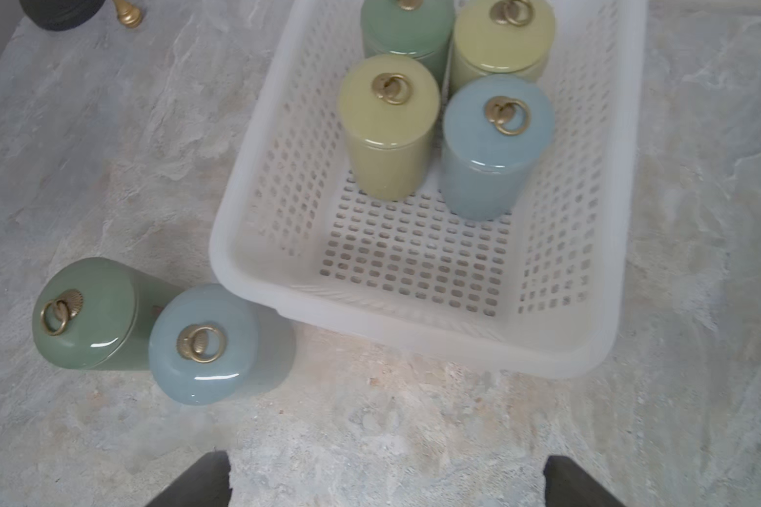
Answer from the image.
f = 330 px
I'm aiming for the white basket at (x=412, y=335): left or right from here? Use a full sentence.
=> To bring the tool in line with the white basket at (x=412, y=335), nudge it right.
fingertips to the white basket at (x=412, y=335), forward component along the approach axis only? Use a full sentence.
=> The forward offset of the white basket at (x=412, y=335) from the gripper's fingertips along the tool axis is 10.6 cm.
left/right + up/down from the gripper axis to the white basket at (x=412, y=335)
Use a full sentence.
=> It's 1.5 cm right and 3.3 cm down in the gripper's frame.
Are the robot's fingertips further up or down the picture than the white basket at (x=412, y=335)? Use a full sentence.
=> The robot's fingertips are further down in the picture.
